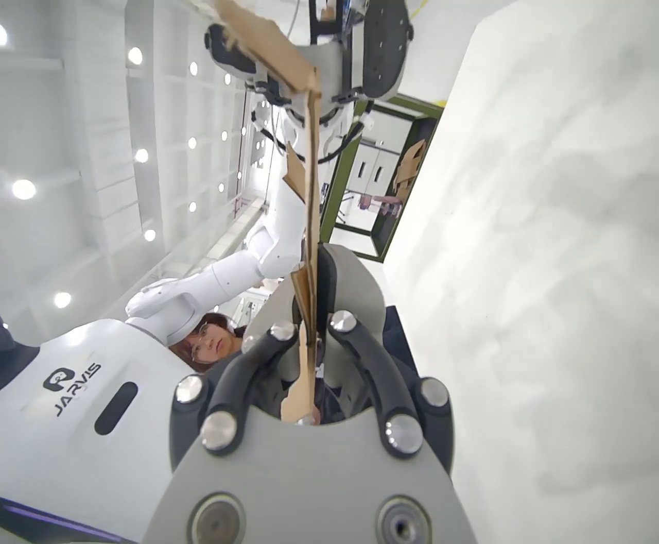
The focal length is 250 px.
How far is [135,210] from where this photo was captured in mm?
4559

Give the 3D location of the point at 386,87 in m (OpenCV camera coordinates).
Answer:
(0.047, -0.119, 0.162)

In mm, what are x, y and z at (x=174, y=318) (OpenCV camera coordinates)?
(-298, 117, 499)

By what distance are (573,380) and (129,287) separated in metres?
6.021

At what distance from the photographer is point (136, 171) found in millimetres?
4446

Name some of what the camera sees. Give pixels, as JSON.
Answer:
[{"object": "thin cardboard", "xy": [310, 181]}]

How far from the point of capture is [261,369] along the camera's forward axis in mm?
72

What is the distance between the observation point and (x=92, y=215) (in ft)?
12.980

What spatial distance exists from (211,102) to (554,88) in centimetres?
701.8

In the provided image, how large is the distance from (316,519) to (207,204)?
23.600ft

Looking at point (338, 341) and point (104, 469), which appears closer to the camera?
point (338, 341)

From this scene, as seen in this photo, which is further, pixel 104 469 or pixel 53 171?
pixel 53 171

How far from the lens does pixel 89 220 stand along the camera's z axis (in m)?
3.971

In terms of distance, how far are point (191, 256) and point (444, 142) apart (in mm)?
6509

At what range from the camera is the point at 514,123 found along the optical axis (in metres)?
0.306

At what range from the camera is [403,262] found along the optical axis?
58.6 cm

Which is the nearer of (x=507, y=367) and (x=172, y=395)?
(x=507, y=367)

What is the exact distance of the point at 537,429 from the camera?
0.668ft
